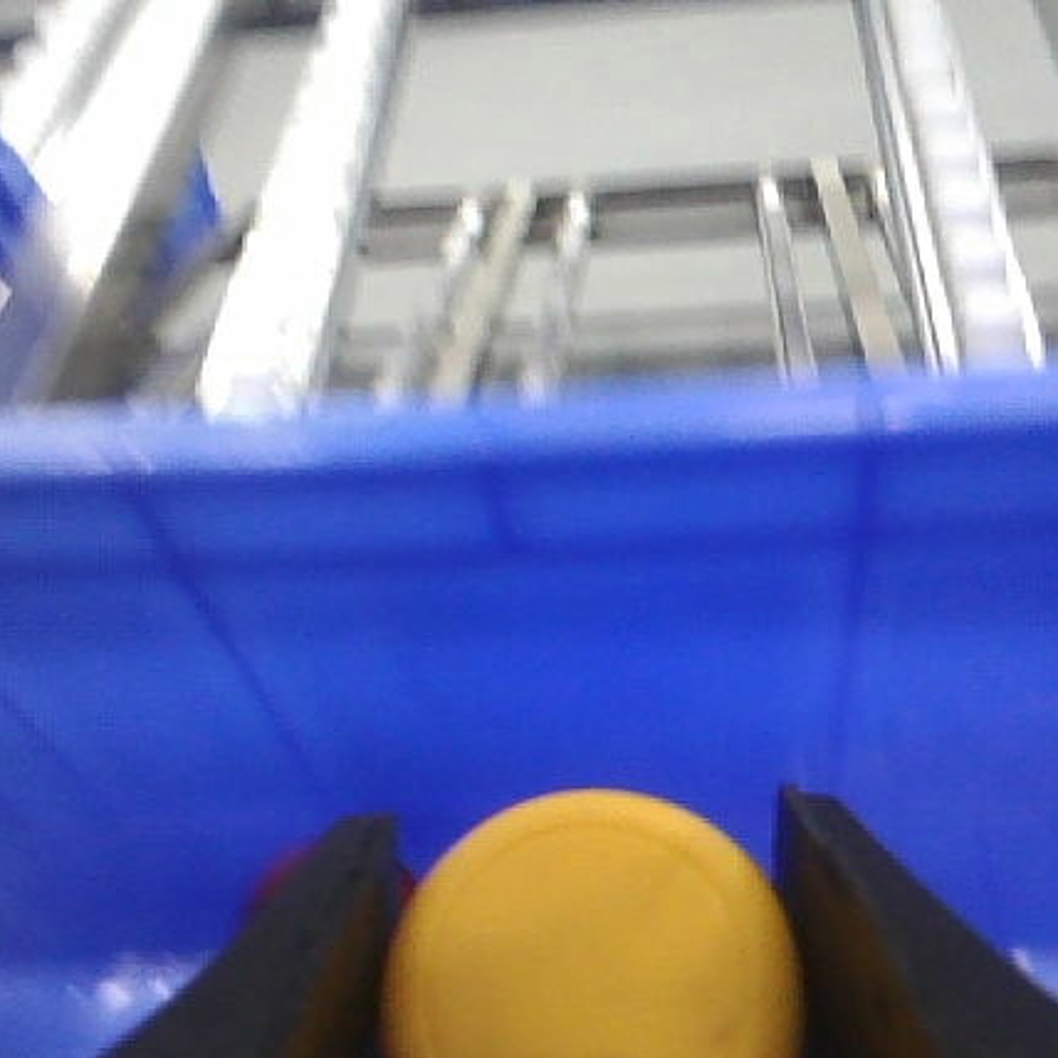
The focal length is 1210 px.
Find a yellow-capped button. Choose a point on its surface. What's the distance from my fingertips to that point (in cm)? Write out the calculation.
Where the fingertips would meet: pixel (594, 898), depth ≈ 11.7 cm
Yellow-capped button: pixel (596, 982), depth ≈ 10.1 cm
Forward = object depth - fingertip depth = 10.1 - 11.7 = -1.6 cm
Right of the fingertips ≈ 0.0 cm
Down from the fingertips ≈ 0.2 cm
Distance = √(forward² + right² + down²) = √((-1.6)² + 0.0² + 0.2²) = 1.6 cm
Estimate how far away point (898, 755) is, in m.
0.309
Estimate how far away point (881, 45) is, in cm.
62.6
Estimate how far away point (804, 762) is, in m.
0.312
